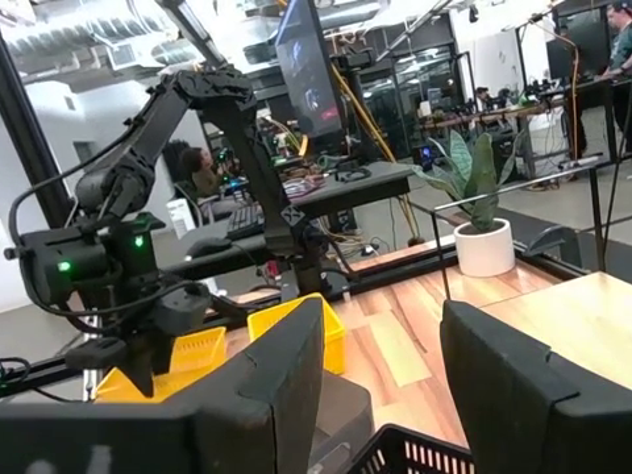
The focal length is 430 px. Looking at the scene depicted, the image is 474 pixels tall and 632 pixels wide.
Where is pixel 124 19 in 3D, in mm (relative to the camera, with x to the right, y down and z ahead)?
(-1696, -1943, 3928)

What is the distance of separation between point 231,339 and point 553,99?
373.8 cm

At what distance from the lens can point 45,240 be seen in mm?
442

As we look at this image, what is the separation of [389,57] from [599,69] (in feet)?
6.22

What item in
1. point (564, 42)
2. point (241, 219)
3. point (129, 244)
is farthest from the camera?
point (564, 42)

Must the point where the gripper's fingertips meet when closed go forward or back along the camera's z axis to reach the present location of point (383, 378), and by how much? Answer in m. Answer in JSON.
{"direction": "forward", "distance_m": 0.398}

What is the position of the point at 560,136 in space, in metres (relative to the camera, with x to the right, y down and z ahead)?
(2.110, -0.870, 3.514)

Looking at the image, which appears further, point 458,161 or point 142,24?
point 142,24

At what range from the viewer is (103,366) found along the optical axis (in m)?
0.45

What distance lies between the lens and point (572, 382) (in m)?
0.06

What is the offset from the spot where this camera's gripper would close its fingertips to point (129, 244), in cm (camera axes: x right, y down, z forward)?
(-22.3, -1.1, 37.8)

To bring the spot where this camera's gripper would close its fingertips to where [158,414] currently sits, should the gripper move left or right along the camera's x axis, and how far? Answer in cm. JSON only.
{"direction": "left", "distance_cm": 3.2}

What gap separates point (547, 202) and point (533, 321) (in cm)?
309.7

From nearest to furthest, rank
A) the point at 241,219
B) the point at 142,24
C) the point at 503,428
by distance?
1. the point at 503,428
2. the point at 241,219
3. the point at 142,24

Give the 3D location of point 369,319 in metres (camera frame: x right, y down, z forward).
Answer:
(0.085, 0.129, 0.666)

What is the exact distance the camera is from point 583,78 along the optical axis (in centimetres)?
338.0

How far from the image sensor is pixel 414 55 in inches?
167.98

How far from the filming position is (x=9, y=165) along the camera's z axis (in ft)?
14.27

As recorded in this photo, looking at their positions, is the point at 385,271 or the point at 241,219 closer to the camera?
the point at 385,271

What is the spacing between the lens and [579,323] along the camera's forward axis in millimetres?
444

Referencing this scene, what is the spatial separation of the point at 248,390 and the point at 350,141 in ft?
4.35

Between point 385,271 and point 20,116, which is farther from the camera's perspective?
point 385,271

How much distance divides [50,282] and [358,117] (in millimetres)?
1146

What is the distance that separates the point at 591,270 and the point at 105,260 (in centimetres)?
69.6

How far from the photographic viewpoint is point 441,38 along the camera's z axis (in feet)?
13.93

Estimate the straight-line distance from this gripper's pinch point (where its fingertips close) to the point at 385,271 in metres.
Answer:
0.71

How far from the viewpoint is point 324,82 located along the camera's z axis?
1.19 m
